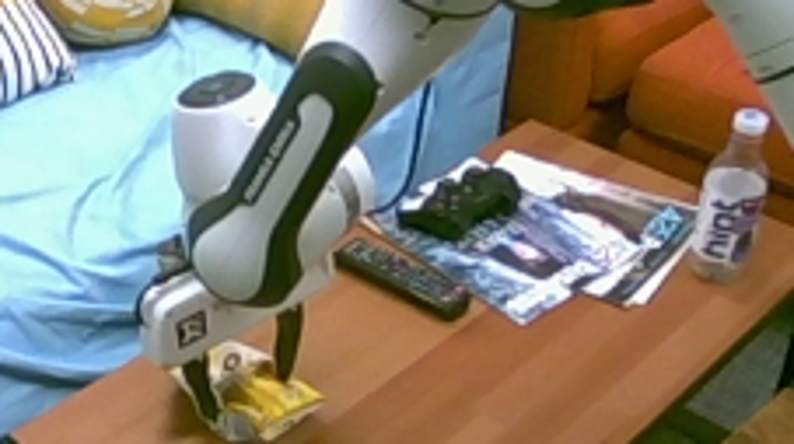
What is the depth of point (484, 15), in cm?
95.3
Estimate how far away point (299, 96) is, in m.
0.98
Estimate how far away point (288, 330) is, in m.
1.33
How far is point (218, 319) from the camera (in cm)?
125.6
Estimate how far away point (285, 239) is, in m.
1.04
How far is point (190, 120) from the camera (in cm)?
113.4
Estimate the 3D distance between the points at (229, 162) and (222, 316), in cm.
17.1
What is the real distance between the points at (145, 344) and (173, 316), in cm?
4.6
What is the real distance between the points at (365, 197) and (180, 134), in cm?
16.0
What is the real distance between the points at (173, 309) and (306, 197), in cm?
24.6
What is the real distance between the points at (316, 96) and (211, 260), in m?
0.17
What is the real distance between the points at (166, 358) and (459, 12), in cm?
44.9
